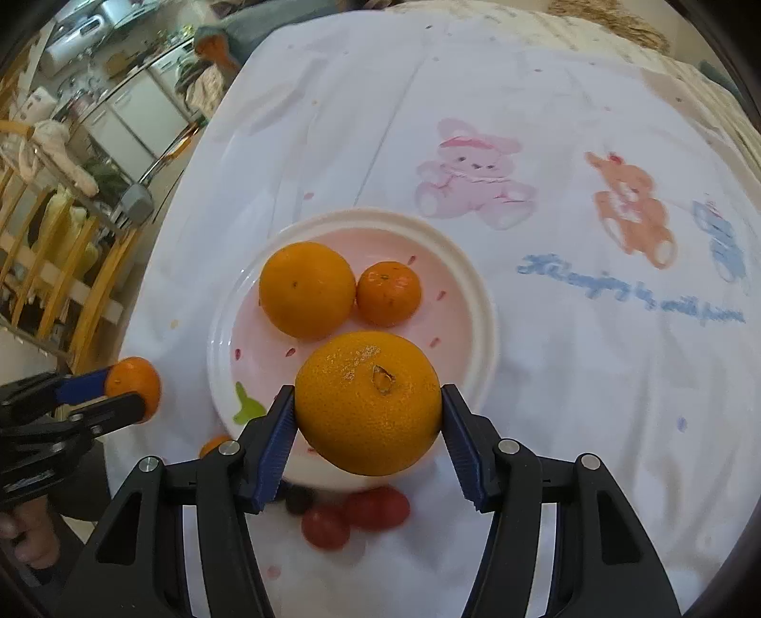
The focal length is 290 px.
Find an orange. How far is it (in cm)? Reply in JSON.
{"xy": [368, 395], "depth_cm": 9.8}
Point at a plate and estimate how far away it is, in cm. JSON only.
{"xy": [249, 357], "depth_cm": 20.4}
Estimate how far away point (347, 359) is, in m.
0.107
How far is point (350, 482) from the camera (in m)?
0.143
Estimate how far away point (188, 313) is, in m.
0.220
